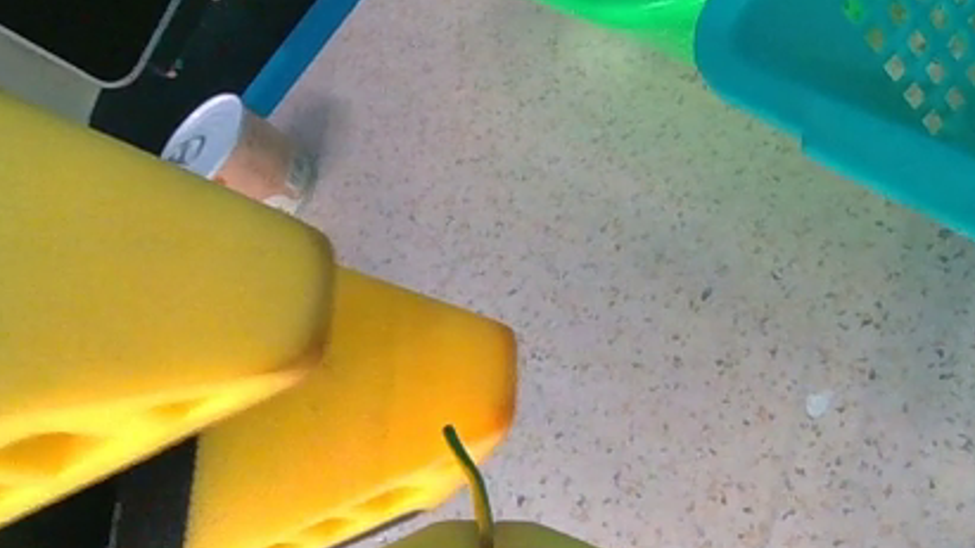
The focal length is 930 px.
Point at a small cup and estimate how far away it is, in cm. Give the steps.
Pixel: (228, 145)
Edges: (184, 121), (314, 178)
Size in the image = sqrt((314 - 184)^2 + (178 - 121)^2) = 142 px
Actual size: about 8.7 cm
Distance from the camera = focal length * actual size / size in the image = 930 * 8.7 / 142 = 57.0 cm
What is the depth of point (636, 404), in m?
0.345
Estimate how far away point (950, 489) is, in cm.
26.5
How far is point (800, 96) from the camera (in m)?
0.235
